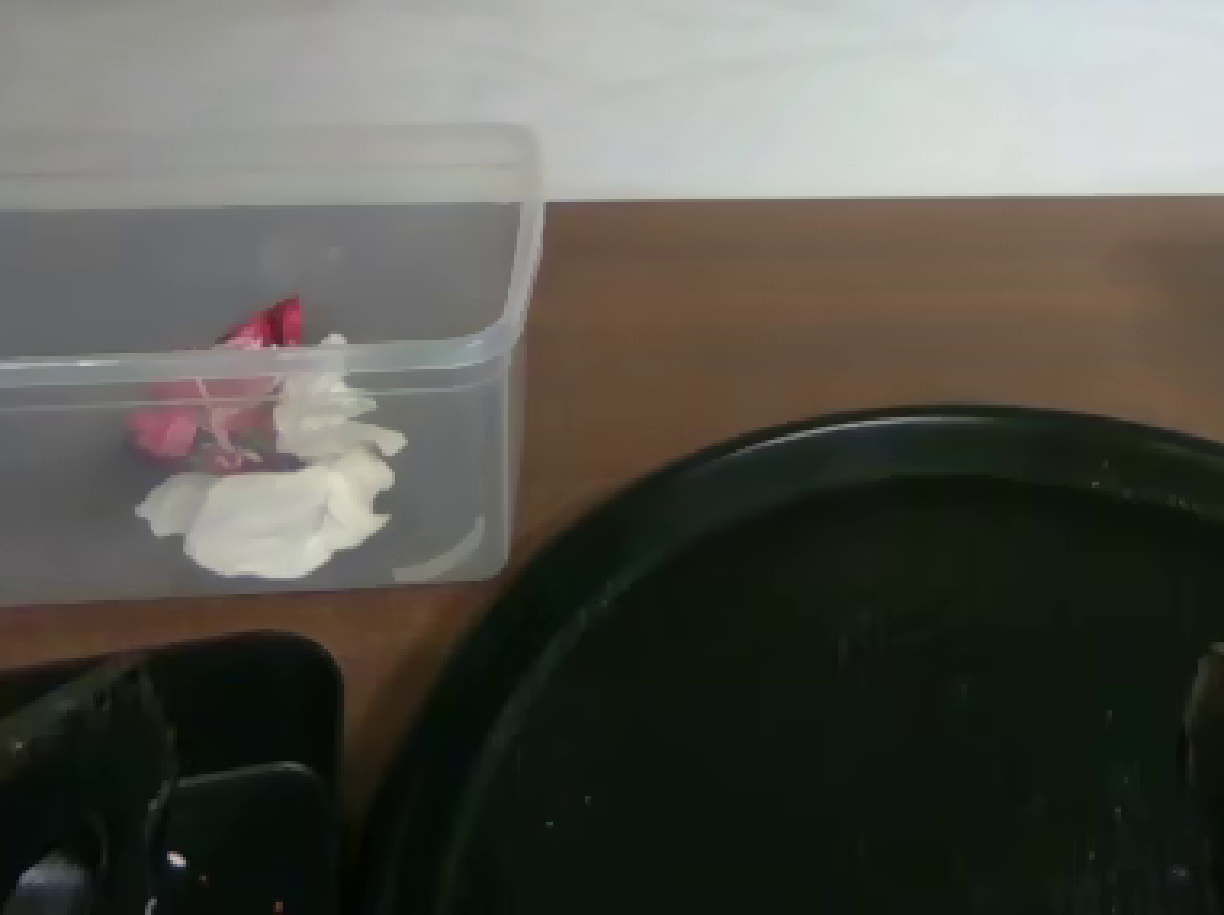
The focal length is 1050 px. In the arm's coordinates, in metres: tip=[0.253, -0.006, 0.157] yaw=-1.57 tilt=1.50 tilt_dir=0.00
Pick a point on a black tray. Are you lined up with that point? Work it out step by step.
Black tray: pixel (807, 701)
Where the gripper would land if lowered straight down: below the image
Error right in the image ≈ 0.038 m
Error up in the image ≈ 0.141 m
Image right, in the arm's axes = (cos(yaw), sin(yaw)) = (cos(-1.57), sin(-1.57)) = (0.001, -1.000)
Image up, in the arm's axes = (-sin(yaw), cos(yaw)) = (1.000, 0.001)
Move = error right · image right + error up · image up = 0.038 · (0.001, -1.000) + 0.141 · (1.000, 0.001) = (0.141, -0.038) m
New position = tip + move = (0.253, -0.006) + (0.141, -0.038) = (0.394, -0.044) m
Length of the move = √(0.141² + (-0.038)²) = 0.146 m
Lined up (within 0.02 m)? 0.146 ≥ 0.02, so no
